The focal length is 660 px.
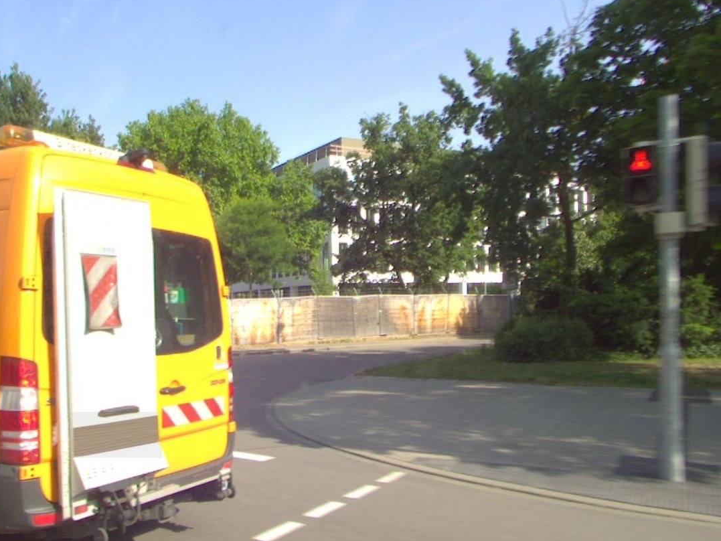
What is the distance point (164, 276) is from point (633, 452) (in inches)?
232

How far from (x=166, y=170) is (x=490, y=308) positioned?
36681mm

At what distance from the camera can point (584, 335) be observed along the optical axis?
18.7 meters

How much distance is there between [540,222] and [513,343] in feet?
11.0

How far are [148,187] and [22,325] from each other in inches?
46.8

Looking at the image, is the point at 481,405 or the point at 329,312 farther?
the point at 329,312

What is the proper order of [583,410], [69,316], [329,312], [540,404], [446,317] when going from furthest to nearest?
[446,317]
[329,312]
[540,404]
[583,410]
[69,316]

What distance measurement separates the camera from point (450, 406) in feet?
36.7

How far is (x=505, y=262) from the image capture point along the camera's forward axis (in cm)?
2189

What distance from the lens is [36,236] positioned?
3.49 metres

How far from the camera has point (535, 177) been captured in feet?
64.2

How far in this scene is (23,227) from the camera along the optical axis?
352cm

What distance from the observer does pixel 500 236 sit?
66.8ft

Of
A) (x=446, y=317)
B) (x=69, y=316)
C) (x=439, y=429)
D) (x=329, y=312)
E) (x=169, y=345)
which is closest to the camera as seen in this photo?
(x=69, y=316)

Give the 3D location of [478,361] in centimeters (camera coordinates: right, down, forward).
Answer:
(354, 269, 2047)

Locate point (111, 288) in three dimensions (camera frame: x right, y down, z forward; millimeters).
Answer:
(-1430, 96, 3645)

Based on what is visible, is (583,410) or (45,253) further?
(583,410)

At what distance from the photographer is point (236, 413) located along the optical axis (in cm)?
492

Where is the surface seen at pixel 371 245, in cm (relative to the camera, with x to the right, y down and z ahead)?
(50, -133, 3773)

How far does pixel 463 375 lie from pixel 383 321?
18.6 meters

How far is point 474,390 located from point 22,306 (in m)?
11.2

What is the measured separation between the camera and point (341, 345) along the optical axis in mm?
30854
